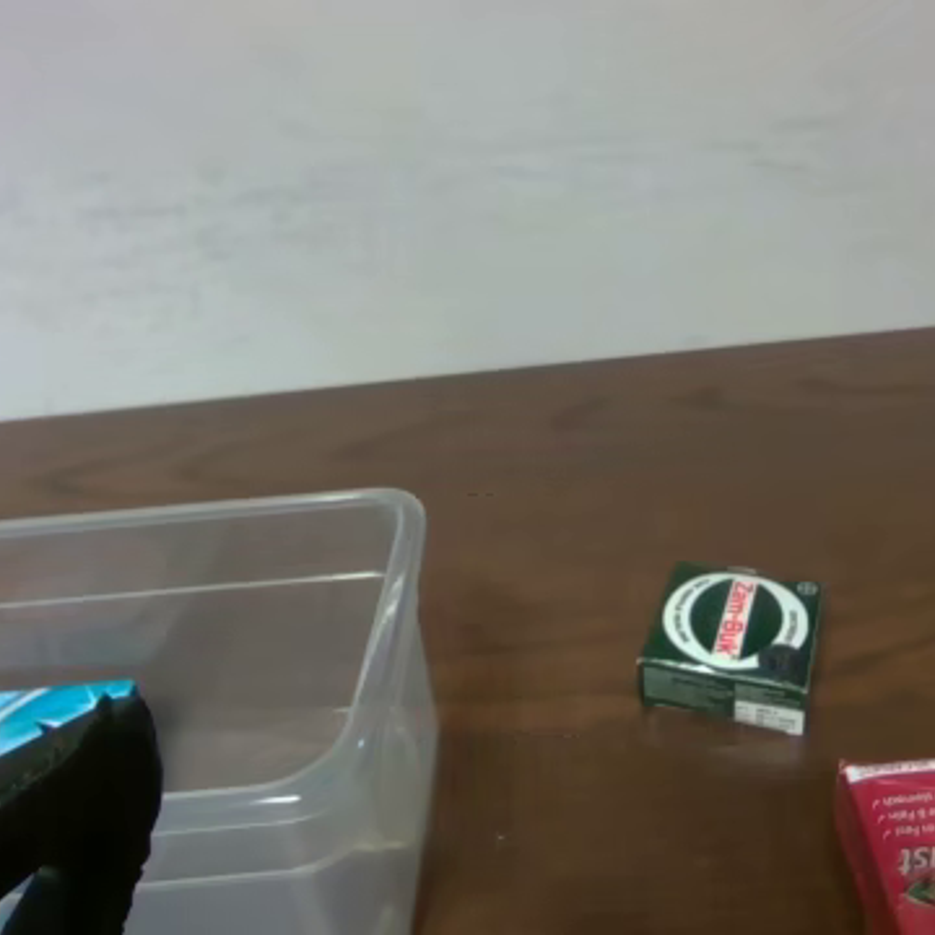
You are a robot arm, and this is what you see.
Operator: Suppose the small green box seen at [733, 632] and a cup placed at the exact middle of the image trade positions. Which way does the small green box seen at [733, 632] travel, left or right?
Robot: left
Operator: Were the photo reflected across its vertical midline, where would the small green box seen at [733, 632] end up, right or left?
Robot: left
